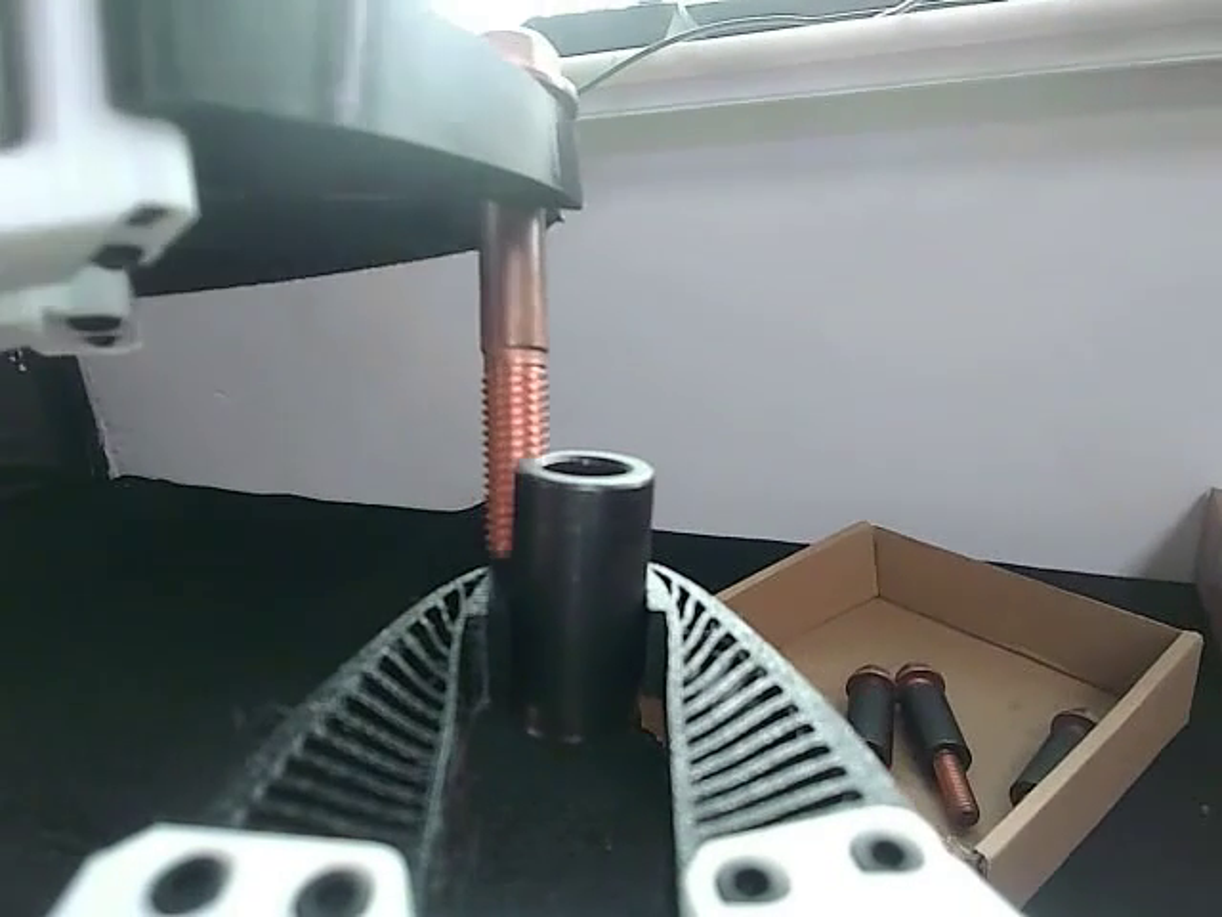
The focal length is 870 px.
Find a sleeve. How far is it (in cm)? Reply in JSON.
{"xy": [581, 572], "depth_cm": 12.0}
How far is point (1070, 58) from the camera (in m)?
0.36
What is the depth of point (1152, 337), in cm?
40.7
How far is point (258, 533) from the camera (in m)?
0.63
